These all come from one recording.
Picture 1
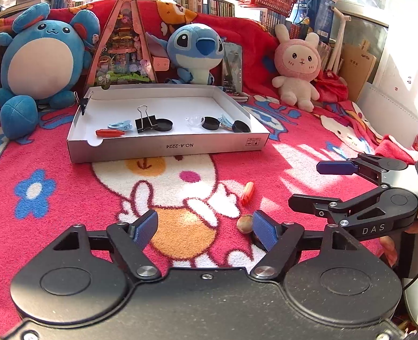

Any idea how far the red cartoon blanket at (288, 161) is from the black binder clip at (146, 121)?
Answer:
About 25.0 centimetres.
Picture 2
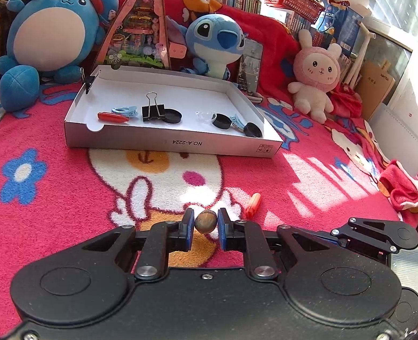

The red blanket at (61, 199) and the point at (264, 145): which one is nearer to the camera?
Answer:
The red blanket at (61, 199).
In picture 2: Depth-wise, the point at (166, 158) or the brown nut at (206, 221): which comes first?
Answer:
The brown nut at (206, 221).
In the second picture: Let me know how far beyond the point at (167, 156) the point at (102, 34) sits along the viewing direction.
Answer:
About 5.5 centimetres.
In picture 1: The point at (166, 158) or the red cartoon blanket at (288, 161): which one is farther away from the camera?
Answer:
The red cartoon blanket at (288, 161).
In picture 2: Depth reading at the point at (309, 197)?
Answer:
About 27.8 centimetres.
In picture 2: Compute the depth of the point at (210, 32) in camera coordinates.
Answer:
About 35.5 centimetres.
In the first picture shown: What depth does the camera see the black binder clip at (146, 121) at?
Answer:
About 30.1 centimetres.
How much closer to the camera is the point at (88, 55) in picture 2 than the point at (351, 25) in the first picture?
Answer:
23.7 centimetres.
